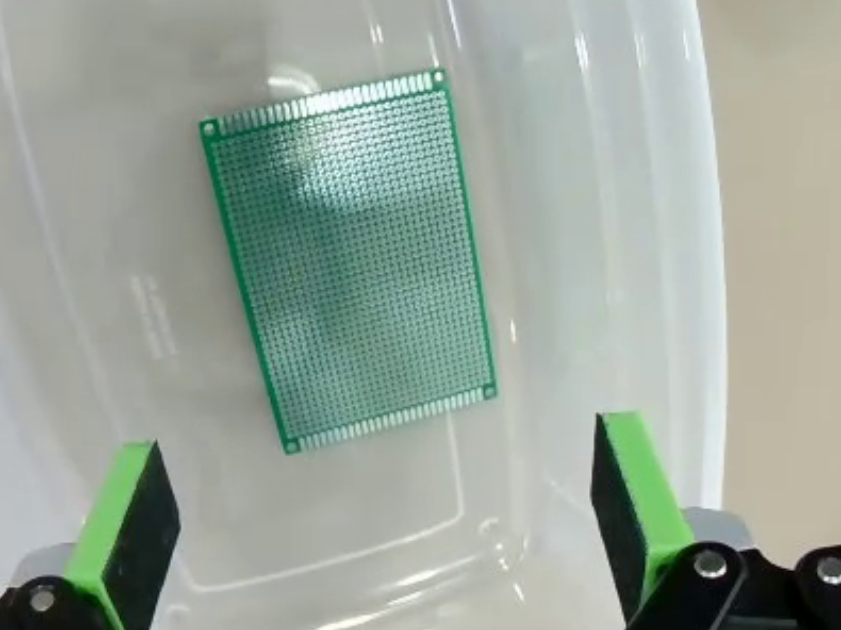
Prompt: Is the dotted green PCB nearer the camera than the box, or is it the reverse?
Response: box

Prompt: Distance from the box at (673, 133) to the dotted green PCB at (350, 260) (mm)? Number only.
Response: 122

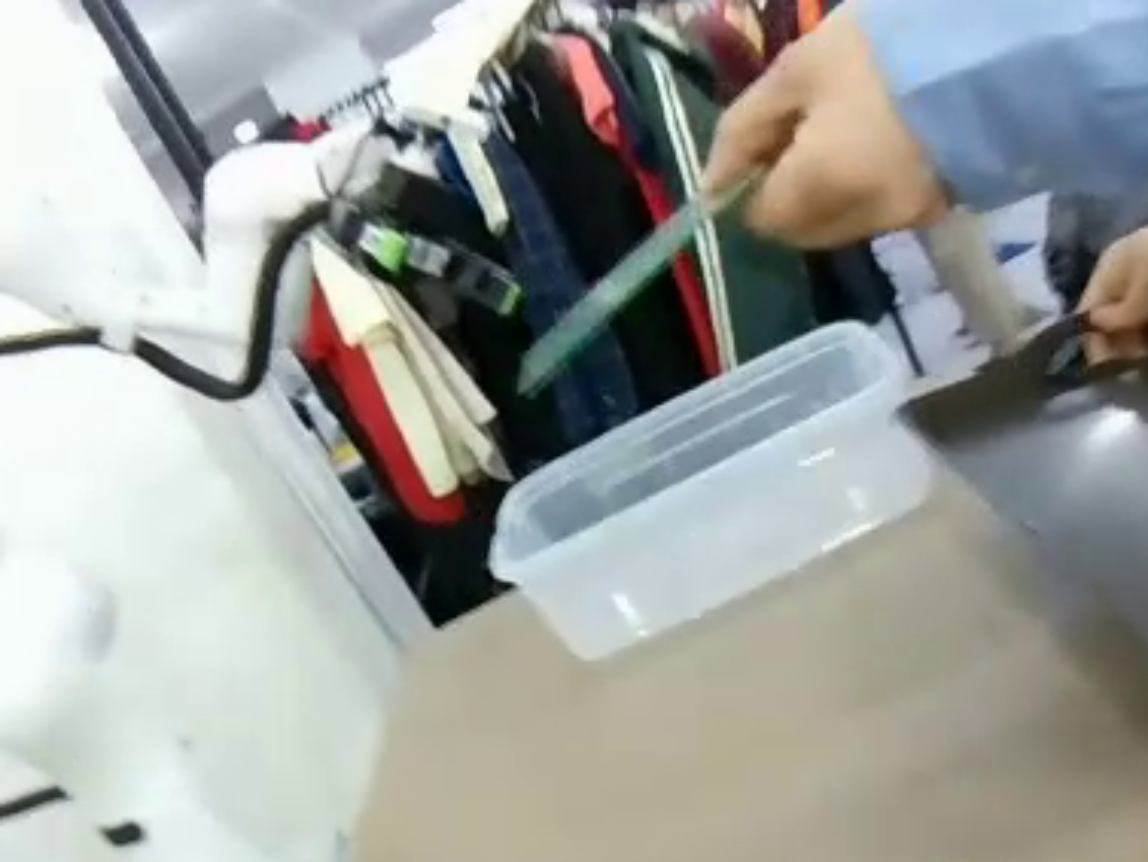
Prompt: Is the brown tabletop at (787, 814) nearer the camera than the box, or is it the reverse?
Response: brown tabletop

Prompt: Distance from the brown tabletop to the box at (711, 485) (mm)? Number only.
Response: 254

